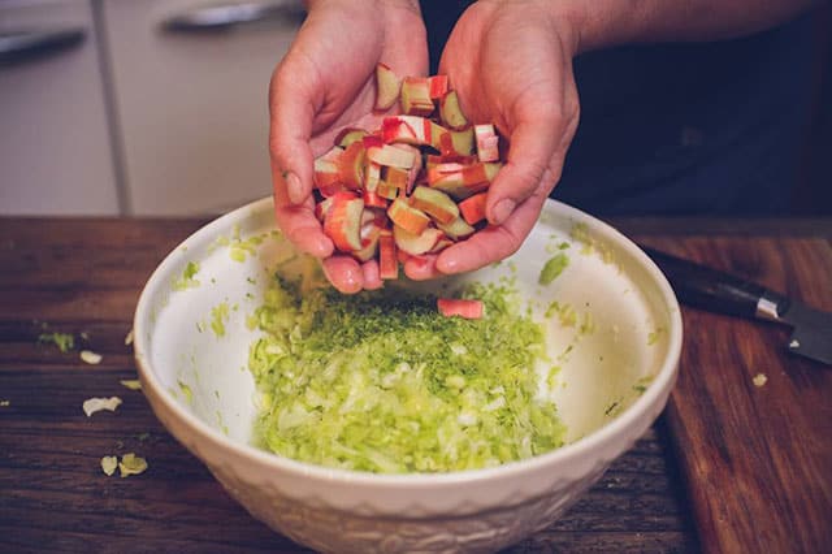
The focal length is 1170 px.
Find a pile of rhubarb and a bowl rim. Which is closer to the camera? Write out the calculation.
Pile of rhubarb: pixel (406, 176), depth ≈ 66.5 cm
Bowl rim: pixel (437, 477), depth ≈ 51.8 cm
Comparison: 51.8 < 66.5
Closer to the camera: bowl rim
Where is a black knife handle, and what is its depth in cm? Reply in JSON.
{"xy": [711, 286], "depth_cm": 77.1}
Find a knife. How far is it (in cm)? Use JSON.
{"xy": [748, 303], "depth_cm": 76.3}
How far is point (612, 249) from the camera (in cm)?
68.8
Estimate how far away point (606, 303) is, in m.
0.68
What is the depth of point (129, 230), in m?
0.90
